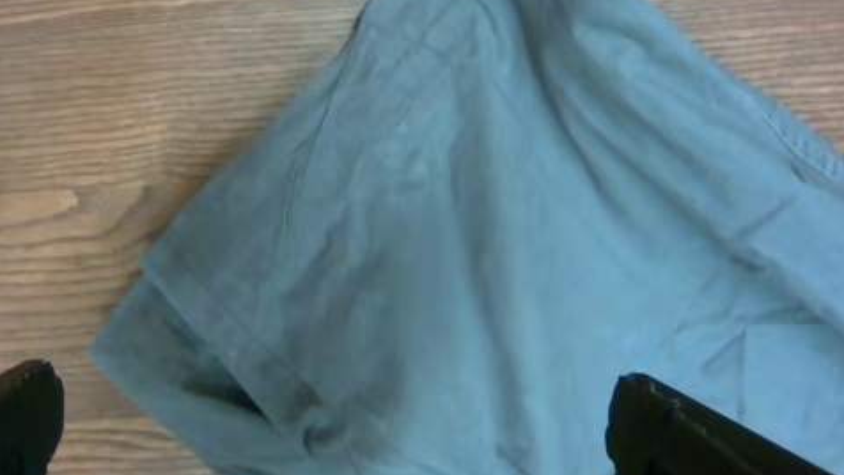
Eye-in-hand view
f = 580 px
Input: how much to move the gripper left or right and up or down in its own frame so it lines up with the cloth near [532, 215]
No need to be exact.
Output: right: 4 in, down: 3 in
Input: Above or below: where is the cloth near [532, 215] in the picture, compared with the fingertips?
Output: above
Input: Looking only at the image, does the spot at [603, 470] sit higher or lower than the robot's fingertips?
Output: lower
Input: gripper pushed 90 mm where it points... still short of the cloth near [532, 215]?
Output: yes
